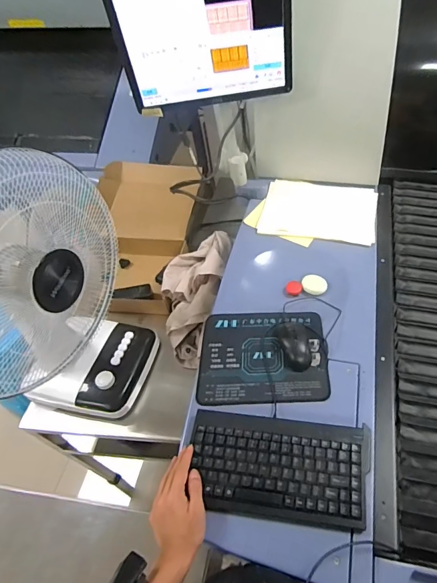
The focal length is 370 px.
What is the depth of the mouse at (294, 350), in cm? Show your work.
Edges: (289, 323), (301, 372)
Real size ≈ 10.3 cm
Apparent size = √((301 - 289)² + (372 - 323)²) = 50 px
Distance = focal length · real size / apparent size = 370 · 10.3 / 50 = 76.2 cm
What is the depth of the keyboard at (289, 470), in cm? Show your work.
Edges: (192, 460), (364, 481)
Real size ≈ 28.5 cm
Apparent size = √((364 - 192)² + (481 - 460)²) = 173 px
Distance = focal length · real size / apparent size = 370 · 28.5 / 173 = 61.0 cm
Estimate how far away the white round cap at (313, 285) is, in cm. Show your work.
Edges: (301, 284), (328, 284)
Real size ≈ 6.5 cm
Apparent size = 328 - 301 = 27 px
Distance = focal length · real size / apparent size = 370 · 6.5 / 27 = 89.1 cm
